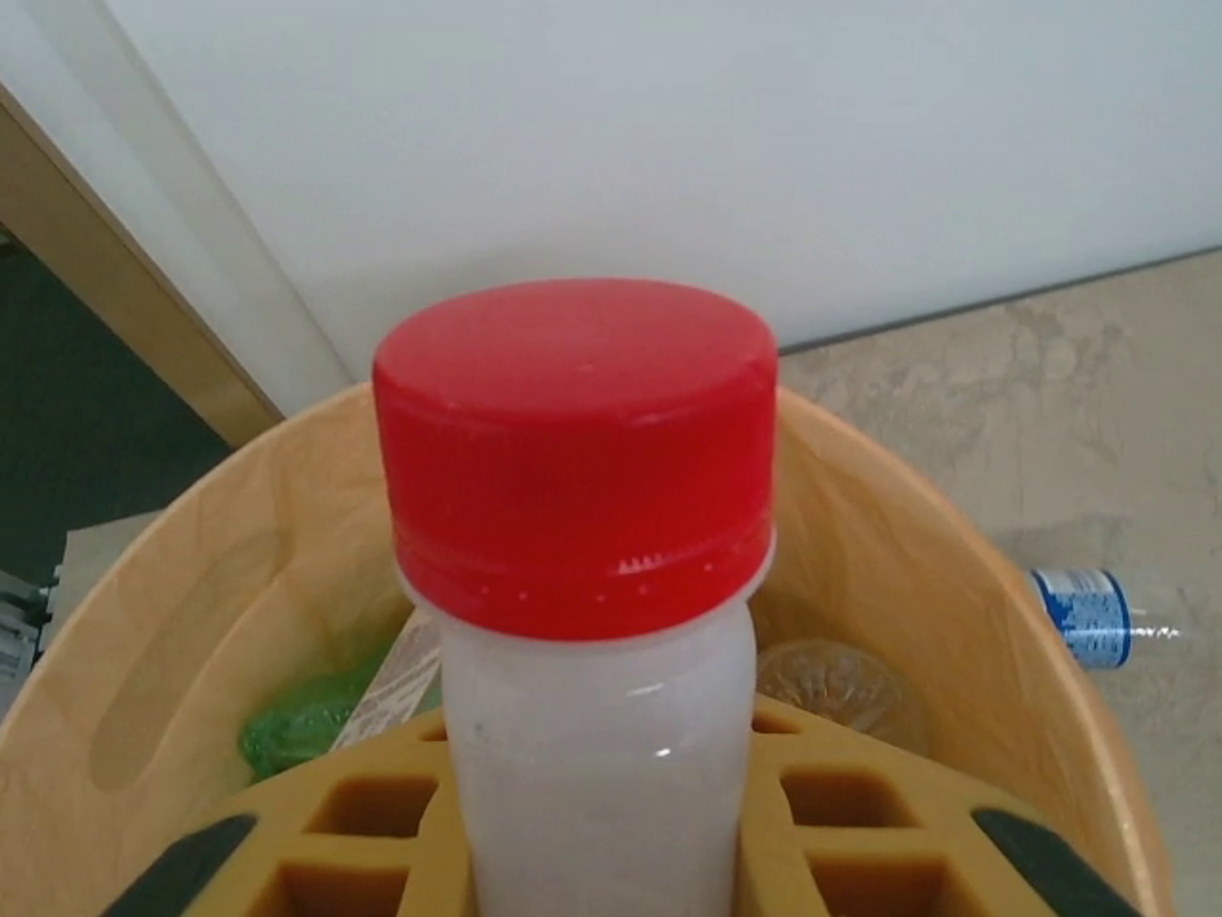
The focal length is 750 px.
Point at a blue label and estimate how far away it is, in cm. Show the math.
Pixel: (1083, 600)
Endpoints: (1071, 570), (1114, 668)
Size in the image = sqrt((1114 - 1071)**2 + (668 - 570)**2) = 107 px
Actual size ~ 5.5 cm
Depth = focal length * actual size / size in the image = 750 * 5.5 / 107 = 38.6 cm
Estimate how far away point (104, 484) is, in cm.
154.5
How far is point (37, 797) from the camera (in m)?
0.191
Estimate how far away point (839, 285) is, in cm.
55.5
